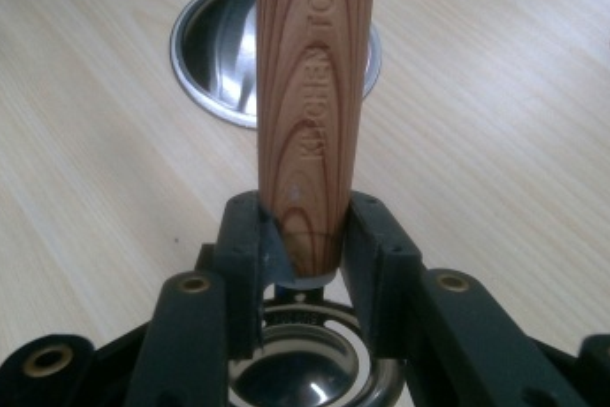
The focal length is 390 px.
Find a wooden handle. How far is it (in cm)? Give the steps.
Pixel: (315, 117)
Endpoints: (259, 130), (358, 130)
Size in pixels = 358 - 259 = 99 px
Actual size ≈ 2.2 cm
Distance = focal length * actual size / size in pixels = 390 * 2.2 / 99 = 8.7 cm
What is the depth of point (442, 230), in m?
0.221
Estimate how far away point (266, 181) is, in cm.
8.9
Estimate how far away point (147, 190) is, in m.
0.225
